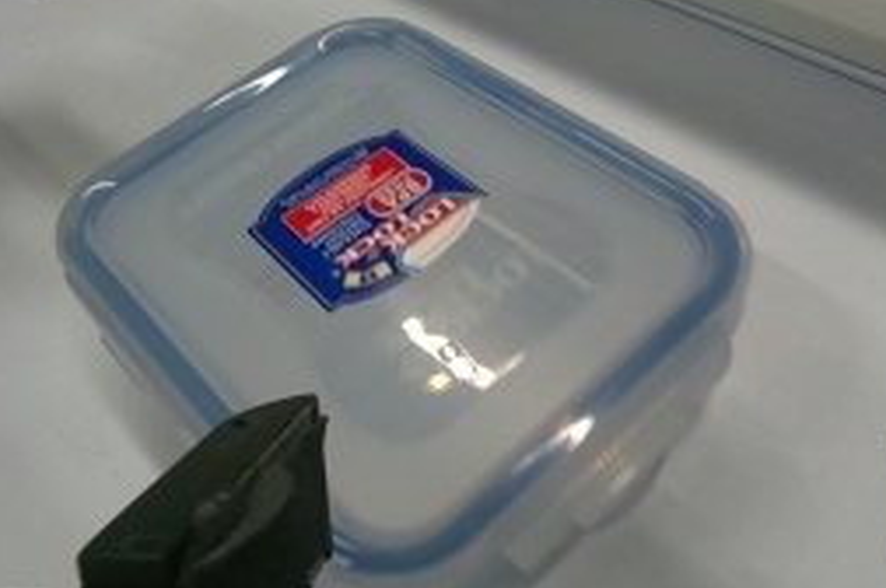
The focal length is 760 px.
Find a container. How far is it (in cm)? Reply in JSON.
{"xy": [386, 243], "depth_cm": 13.6}
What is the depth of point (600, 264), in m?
0.128
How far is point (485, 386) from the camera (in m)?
0.119
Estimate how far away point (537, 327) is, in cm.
12.3
